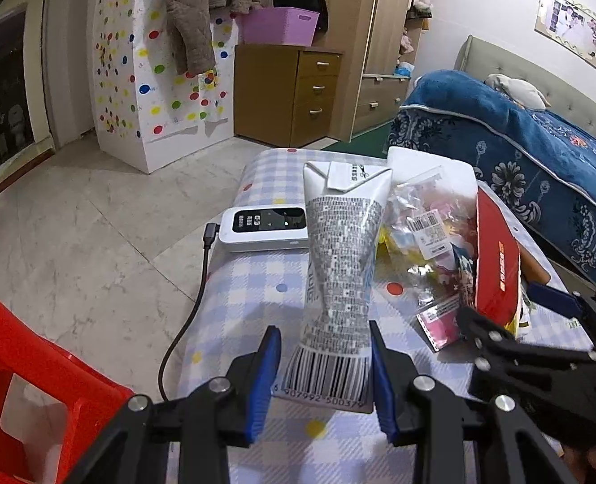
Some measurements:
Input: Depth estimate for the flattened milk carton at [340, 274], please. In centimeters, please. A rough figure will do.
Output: about 9 centimeters
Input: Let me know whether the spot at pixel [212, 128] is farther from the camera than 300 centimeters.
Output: nope
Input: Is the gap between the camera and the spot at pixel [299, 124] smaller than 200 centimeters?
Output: yep
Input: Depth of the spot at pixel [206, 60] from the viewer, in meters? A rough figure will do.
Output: about 1.00 meters
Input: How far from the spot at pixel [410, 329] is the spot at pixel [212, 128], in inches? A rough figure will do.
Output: about 62 inches
